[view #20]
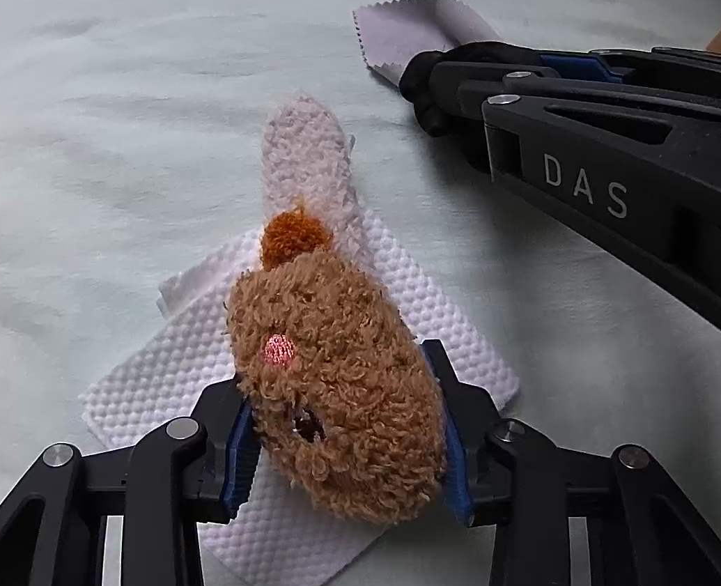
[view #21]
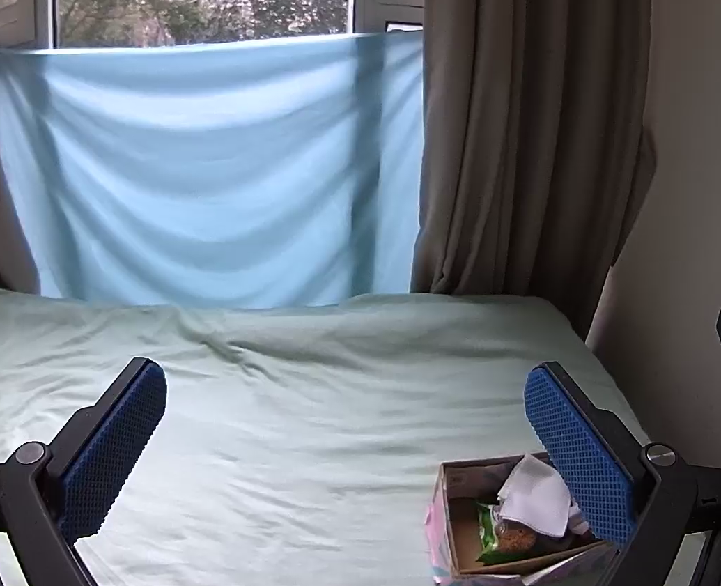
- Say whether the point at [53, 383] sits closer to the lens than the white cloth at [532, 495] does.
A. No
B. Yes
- A.
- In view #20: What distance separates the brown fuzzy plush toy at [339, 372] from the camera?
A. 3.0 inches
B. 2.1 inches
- A.
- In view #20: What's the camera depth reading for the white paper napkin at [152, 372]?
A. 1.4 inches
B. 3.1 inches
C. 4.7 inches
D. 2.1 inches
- C.
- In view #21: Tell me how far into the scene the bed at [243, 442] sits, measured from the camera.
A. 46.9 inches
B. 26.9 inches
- B.
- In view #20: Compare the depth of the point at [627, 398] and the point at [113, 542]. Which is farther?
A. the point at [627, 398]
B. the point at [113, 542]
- A.
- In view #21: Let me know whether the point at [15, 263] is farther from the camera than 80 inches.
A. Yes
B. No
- B.
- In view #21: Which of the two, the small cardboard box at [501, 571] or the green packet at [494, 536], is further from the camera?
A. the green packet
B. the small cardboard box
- A.
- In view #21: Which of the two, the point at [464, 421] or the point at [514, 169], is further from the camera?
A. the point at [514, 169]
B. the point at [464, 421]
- A.
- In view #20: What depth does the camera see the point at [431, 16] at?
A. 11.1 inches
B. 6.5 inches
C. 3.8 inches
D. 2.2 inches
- B.
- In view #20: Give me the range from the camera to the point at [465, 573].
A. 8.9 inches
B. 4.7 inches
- B.
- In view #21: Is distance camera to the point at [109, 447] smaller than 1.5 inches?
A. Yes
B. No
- B.
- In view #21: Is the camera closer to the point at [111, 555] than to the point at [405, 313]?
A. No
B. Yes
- B.
